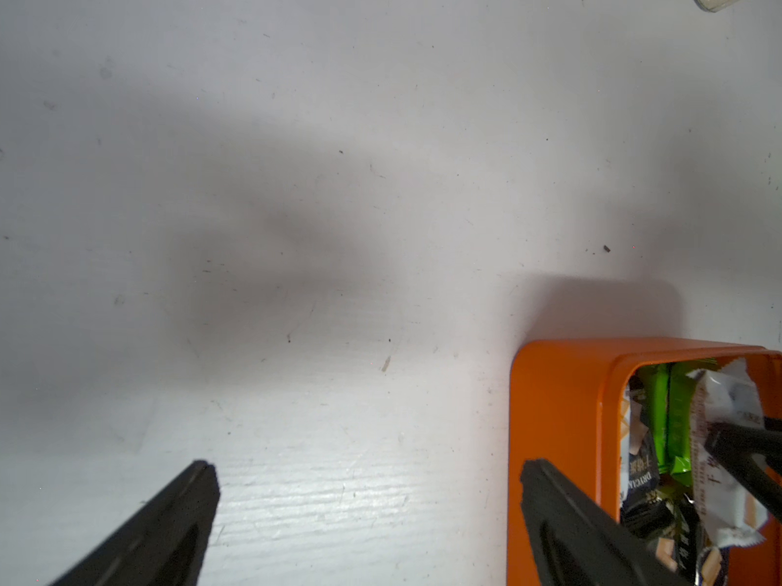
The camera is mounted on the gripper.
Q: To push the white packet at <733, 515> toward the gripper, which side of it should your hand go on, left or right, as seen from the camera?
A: right
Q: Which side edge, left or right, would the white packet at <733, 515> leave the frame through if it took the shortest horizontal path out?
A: right
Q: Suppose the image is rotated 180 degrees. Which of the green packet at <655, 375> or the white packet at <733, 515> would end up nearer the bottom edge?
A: the green packet
